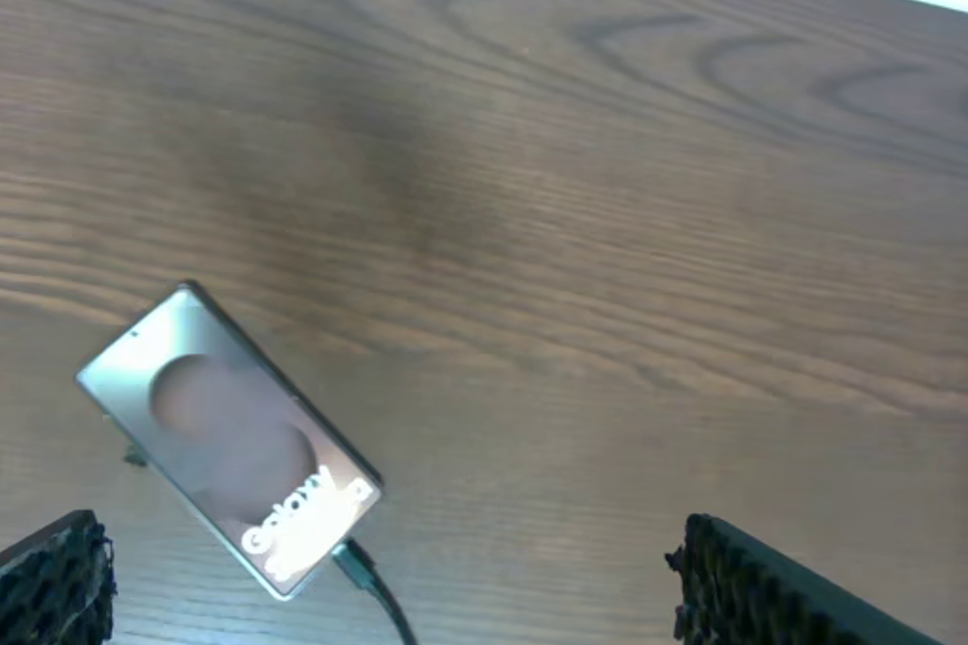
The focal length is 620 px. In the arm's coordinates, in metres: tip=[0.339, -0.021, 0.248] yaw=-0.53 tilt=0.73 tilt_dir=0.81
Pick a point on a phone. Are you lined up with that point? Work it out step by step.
Phone: pixel (278, 484)
Spot straight below the gripper: (317, 507)
Offset right in the image ~ -0.021 m
Offset up in the image ~ 0.013 m
Image right, in the arm's axes = (cos(yaw), sin(yaw)) = (cos(-0.53), sin(-0.53)) = (0.863, -0.506)
Image up, in the arm's axes = (-sin(yaw), cos(yaw)) = (0.506, 0.863)
Move = offset right * image right + offset up * image up = -0.021 * (0.863, -0.506) + 0.013 * (0.506, 0.863) = (-0.012, 0.022) m
Target = tip + move = (0.339, -0.021) + (-0.012, 0.022) = (0.327, 0.001) m
Distance to move = sqrt((-0.012)**2 + 0.022**2) = 0.025 m
Lined up (within 0.02 m)? 0.025 >= 0.02, so no
